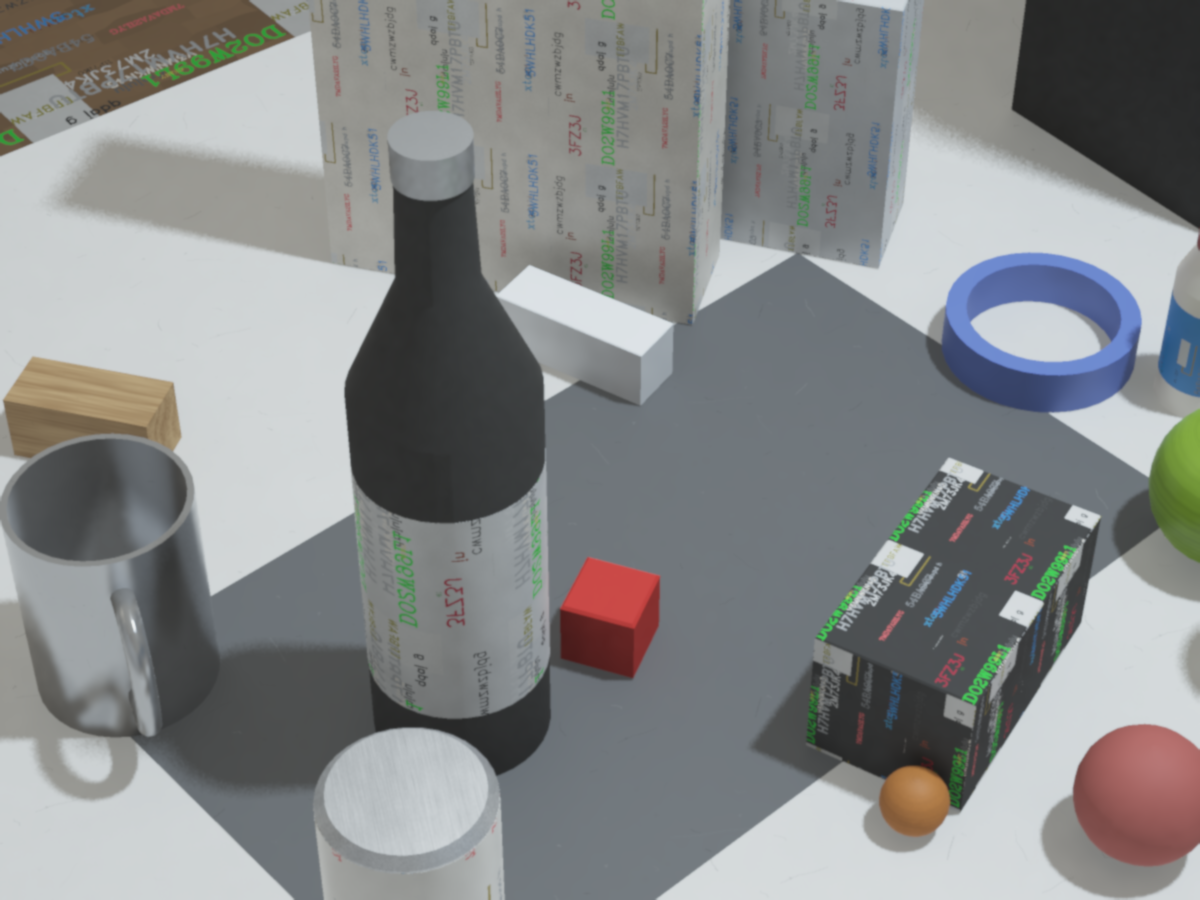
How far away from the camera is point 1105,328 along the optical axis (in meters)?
1.264

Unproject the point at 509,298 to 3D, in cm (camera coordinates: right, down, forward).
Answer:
(-4.5, -7.5, 123.4)

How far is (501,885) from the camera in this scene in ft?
3.001

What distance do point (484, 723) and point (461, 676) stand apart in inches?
1.24

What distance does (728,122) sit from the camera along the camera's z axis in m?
1.272

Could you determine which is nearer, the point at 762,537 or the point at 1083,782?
the point at 1083,782

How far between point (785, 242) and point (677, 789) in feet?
1.216

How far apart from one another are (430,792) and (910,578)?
0.254m

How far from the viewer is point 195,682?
1.070 m

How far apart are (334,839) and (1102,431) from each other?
0.497 metres

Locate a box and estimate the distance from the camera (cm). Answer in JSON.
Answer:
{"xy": [951, 629], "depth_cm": 102.0}

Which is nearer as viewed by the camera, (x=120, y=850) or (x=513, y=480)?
(x=513, y=480)

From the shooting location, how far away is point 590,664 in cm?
109.4

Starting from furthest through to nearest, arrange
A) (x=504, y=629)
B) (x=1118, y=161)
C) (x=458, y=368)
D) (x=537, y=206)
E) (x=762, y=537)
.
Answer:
(x=1118, y=161), (x=537, y=206), (x=762, y=537), (x=504, y=629), (x=458, y=368)

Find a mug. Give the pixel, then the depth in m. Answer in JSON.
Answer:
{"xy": [117, 603], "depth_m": 1.001}

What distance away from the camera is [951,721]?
1.004 meters

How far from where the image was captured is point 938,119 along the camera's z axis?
1404mm

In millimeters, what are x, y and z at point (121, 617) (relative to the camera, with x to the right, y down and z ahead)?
(-190, 67, 997)

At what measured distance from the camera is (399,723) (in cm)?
103.6
